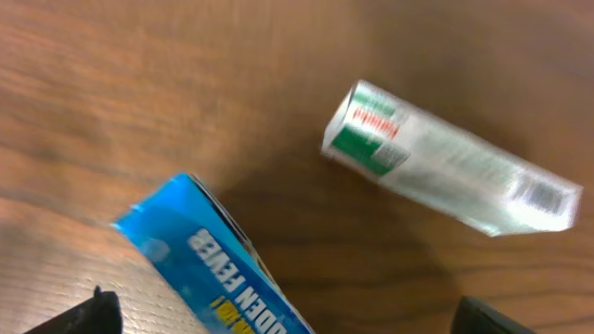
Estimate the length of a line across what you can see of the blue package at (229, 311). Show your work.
Actual span ≈ 2.2 cm
Endpoints: (208, 330), (270, 277)
Span in the image = sqrt((270 - 208)^2 + (330 - 277)^2) = 82 px
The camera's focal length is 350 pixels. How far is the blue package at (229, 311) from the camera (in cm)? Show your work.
Distance = focal length * actual span / span in the image = 350 * 2.2 / 82 = 9.4 cm
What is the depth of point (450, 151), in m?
0.17
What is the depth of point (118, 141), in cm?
20.0
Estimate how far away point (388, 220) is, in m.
0.21
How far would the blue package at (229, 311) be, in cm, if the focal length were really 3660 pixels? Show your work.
Distance = focal length * actual span / span in the image = 3660 * 2.2 / 82 = 98.2 cm
